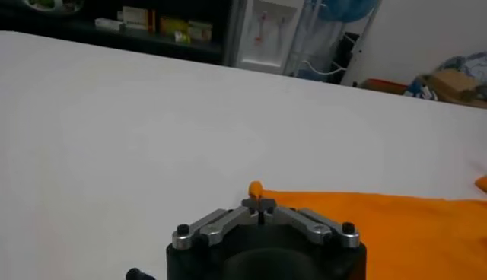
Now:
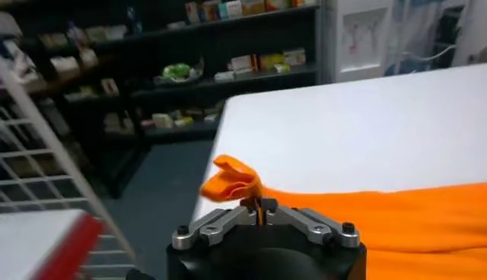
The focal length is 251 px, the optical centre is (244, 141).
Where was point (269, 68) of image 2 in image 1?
[169, 34]
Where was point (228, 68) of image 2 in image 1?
[117, 17]
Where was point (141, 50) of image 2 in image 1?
out of view
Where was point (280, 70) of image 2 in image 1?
[178, 39]
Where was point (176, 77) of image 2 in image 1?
[36, 3]
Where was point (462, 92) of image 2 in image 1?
[304, 110]
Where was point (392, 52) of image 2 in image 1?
[295, 58]
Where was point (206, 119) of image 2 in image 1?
hidden
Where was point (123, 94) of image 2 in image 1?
out of view
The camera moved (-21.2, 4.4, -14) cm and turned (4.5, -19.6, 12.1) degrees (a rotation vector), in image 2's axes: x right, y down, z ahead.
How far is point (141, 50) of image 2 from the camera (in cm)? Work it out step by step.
In image 1: out of view, so can't triangulate
Depth by eye ≈ 187.8 cm
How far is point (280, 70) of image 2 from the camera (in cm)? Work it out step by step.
In image 1: (178, 39)
Lens distortion: small
With the camera's turn undone = (178, 39) rotated by (-4.5, 19.6, -12.1) degrees = (249, 71)
Parallax in x = 249 - 280 = -31 px
Pixels from centre = 249 - 244 = 5 px
Depth = (focal length * move right - pixels from centre * move ahead) / parallax = (251 * (-21.2) - 5 * (-14)) / (-31) = (-5321.2 - (-70)) / (-31) = -5251.2 / (-31) = 169.4 cm
